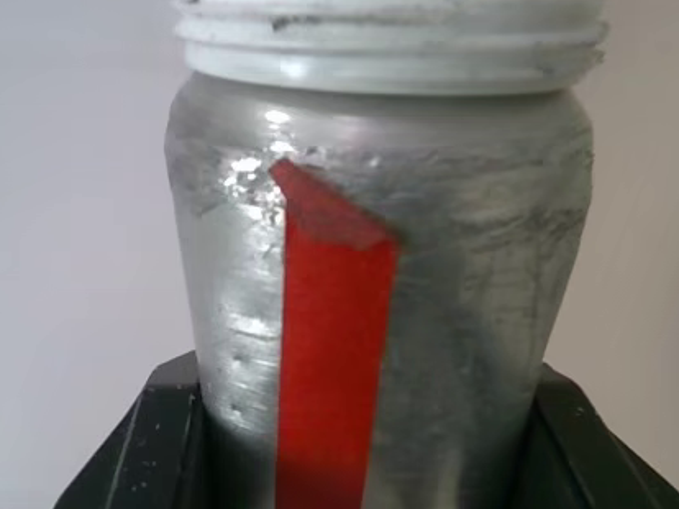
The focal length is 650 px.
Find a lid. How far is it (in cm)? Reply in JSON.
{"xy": [315, 27], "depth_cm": 5.3}
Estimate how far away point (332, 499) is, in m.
0.068
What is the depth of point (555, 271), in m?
0.063
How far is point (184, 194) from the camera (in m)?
0.064
